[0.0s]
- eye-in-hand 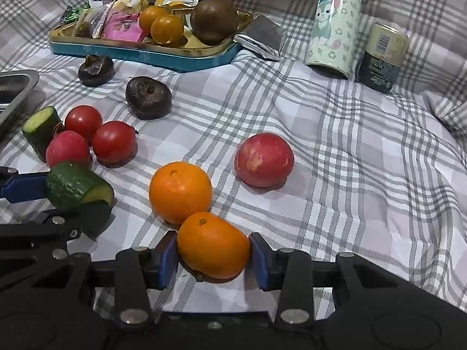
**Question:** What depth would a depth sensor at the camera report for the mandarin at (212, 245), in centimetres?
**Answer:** around 12 centimeters

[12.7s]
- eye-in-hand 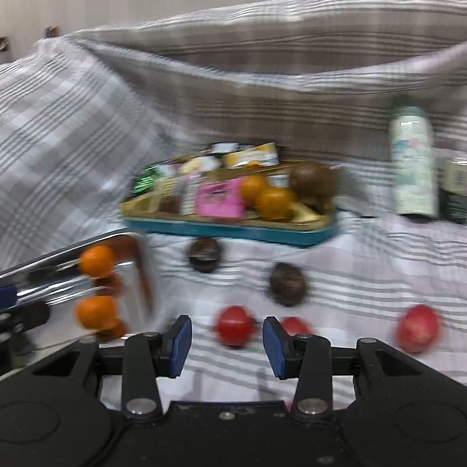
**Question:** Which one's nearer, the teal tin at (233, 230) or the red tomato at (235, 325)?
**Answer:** the red tomato

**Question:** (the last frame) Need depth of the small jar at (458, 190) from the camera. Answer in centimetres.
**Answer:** around 31 centimeters

